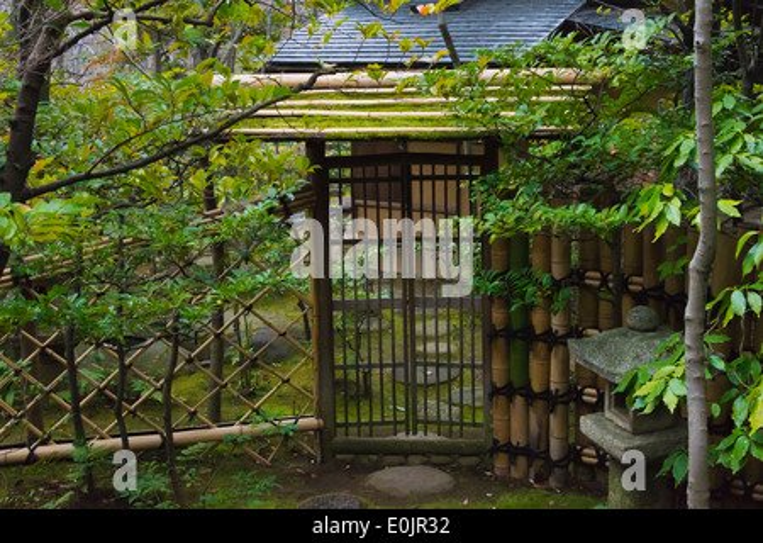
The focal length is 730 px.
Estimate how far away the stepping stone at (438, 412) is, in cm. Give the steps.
Opposite edges: (417, 410), (460, 412)
Real span ~ 38.8 cm
Span in the image = sqrt((460 - 417)**2 + (412 - 410)**2) = 43 px
Distance from the camera = focal length * real span / span in the image = 730 * 38.8 / 43 = 658.7 cm
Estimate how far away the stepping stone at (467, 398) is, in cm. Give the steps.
Opposite edges: (450, 396), (483, 397)
Real span ~ 31.1 cm
Span in the image = sqrt((483 - 450)**2 + (397 - 396)**2) = 33 px
Distance from the camera = focal length * real span / span in the image = 730 * 31.1 / 33 = 688.0 cm
